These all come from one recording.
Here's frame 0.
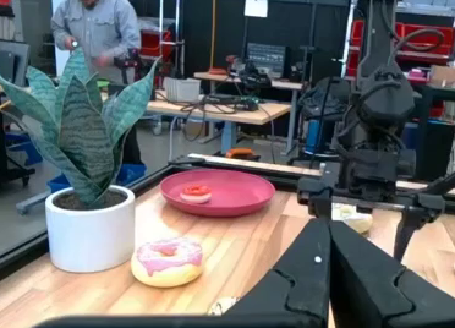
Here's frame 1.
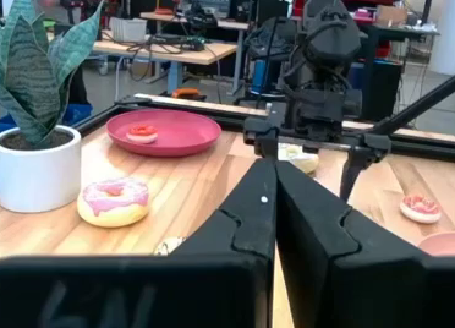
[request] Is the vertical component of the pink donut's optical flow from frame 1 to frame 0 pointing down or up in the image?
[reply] Down.
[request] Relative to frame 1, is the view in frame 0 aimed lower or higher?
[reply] Higher.
